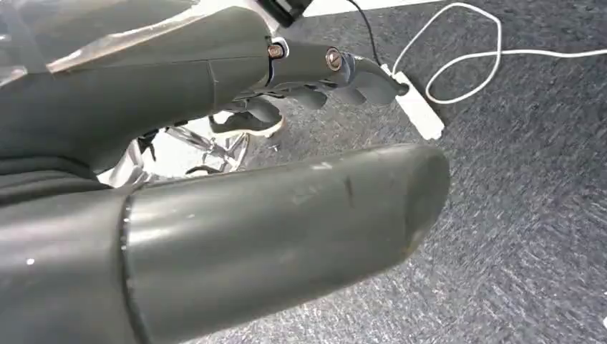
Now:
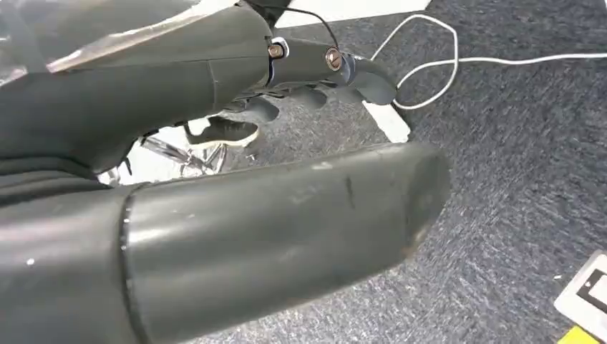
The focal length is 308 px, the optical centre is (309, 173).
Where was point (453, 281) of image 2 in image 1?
[486, 288]
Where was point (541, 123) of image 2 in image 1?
[595, 123]
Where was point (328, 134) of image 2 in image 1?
[355, 127]
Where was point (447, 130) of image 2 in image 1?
[485, 127]
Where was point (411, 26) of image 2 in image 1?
[449, 15]
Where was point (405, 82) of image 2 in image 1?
[440, 75]
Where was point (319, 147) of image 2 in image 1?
[345, 141]
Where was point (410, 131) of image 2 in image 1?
[444, 127]
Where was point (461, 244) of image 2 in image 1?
[496, 249]
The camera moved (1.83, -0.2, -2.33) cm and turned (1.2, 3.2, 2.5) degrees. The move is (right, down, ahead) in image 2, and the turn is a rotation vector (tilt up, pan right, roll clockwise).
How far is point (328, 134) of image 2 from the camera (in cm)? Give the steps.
Match in image 1: (355, 127)
Lens distortion: small
With the camera's turn undone = (355, 127) rotated by (-1.2, -3.2, -2.5) degrees = (336, 132)
Parallax in x = 336 - 328 = 8 px, too small to triangulate
Depth: about 84.0 cm
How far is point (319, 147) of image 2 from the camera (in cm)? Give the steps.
Match in image 1: (345, 141)
Lens distortion: small
With the camera's turn undone = (345, 141) rotated by (-1.2, -3.2, -2.5) degrees = (326, 146)
Parallax in x = 326 - 319 = 7 px, too small to triangulate
Depth: about 84.3 cm
